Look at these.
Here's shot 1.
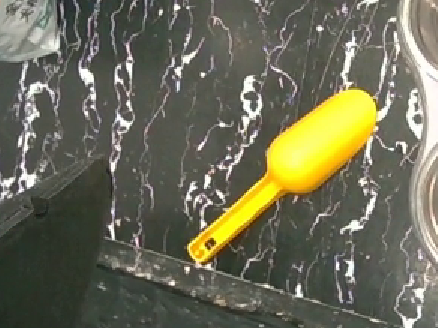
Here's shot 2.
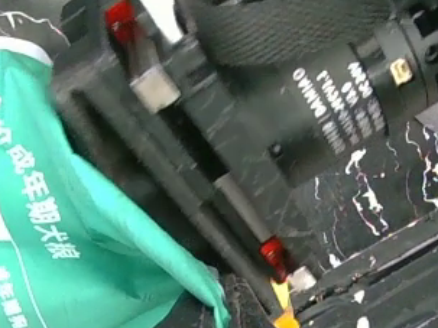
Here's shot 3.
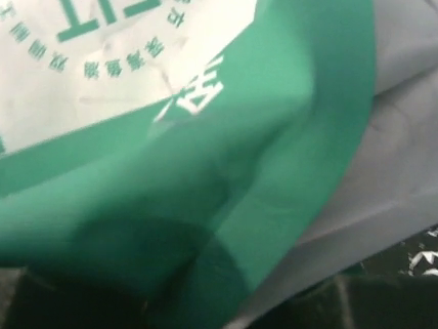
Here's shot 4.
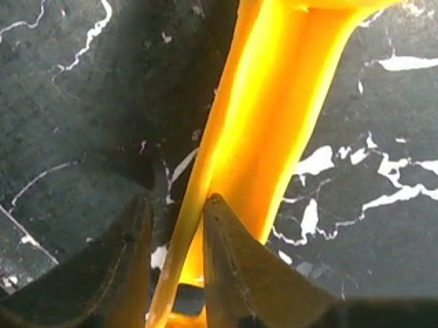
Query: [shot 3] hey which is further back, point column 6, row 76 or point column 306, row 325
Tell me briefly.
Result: It's point column 6, row 76.
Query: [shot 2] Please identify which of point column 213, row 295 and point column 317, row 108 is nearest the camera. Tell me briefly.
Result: The closer one is point column 213, row 295.
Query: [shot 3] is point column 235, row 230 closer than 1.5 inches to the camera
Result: No.
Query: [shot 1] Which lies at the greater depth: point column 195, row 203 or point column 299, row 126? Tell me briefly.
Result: Point column 195, row 203, by depth.
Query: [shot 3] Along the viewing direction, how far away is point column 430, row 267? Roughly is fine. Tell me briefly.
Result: Looks like 10 inches.
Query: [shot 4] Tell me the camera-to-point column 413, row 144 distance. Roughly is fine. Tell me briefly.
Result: Looks like 6 inches.
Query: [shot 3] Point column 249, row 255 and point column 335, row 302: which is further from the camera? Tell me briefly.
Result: Point column 249, row 255 is the farther one.
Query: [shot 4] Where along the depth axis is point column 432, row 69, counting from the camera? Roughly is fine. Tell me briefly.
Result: Around 6 inches.
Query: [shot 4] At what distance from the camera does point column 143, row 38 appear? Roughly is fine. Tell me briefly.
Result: Close to 5 inches.
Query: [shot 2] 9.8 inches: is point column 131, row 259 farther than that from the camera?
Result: No.
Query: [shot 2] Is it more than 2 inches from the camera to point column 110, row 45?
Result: Yes.
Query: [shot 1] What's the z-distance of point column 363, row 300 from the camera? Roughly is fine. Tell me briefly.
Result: I'd say 21 inches.
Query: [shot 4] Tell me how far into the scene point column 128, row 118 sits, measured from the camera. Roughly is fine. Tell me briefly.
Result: Approximately 6 inches.
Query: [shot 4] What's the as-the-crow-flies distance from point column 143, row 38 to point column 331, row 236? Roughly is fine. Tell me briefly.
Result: Just about 3 inches.
